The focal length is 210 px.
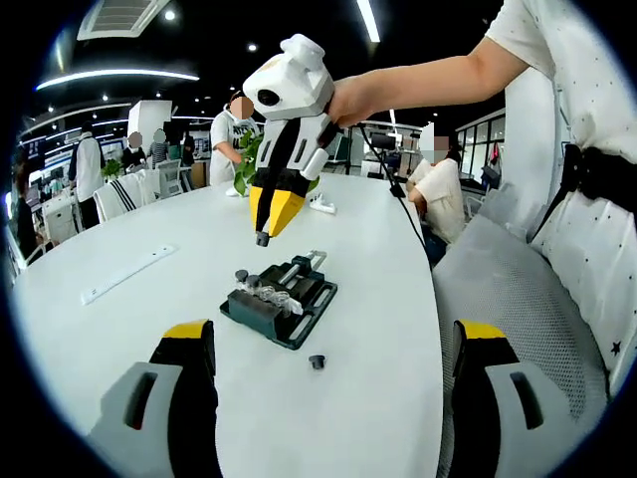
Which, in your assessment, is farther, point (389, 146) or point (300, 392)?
point (389, 146)

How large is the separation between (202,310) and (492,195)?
1.614m

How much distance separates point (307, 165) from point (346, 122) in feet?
0.294

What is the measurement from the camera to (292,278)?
1.048 ft

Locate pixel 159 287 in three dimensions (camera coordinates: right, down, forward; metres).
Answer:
(-0.312, 0.098, 0.284)

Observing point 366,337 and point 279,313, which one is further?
point 366,337

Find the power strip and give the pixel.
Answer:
[128, 274]

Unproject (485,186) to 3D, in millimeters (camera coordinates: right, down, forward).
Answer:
(1981, -600, 2081)

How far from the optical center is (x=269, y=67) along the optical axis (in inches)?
5.53

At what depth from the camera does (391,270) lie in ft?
1.388

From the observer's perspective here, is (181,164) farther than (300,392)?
Yes

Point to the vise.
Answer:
[289, 305]

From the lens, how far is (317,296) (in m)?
0.327

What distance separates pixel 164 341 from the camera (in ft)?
0.203

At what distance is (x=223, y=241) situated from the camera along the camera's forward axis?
0.483m

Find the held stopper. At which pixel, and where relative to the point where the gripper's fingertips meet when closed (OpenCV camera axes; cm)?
(263, 240), offset (-7.0, -5.2, 9.1)

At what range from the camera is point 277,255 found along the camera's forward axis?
0.447 metres

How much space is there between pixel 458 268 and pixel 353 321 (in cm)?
22.4

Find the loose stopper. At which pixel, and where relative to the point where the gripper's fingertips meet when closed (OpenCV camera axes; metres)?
[317,361], offset (-0.017, 0.084, 0.087)

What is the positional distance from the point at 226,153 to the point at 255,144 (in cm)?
81.7

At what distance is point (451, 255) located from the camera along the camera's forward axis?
0.378m
